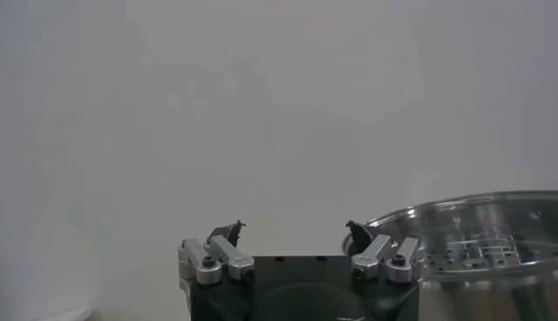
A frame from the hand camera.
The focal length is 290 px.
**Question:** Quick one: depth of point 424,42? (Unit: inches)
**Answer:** It's 24.7 in away.

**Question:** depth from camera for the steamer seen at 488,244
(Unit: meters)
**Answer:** The depth is 0.426 m.

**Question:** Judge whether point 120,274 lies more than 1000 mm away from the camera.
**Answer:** No

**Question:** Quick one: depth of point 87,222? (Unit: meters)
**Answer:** I'd say 0.627 m.

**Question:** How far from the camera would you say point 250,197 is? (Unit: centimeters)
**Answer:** About 63.5 cm from the camera.

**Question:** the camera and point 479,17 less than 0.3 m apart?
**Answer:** No

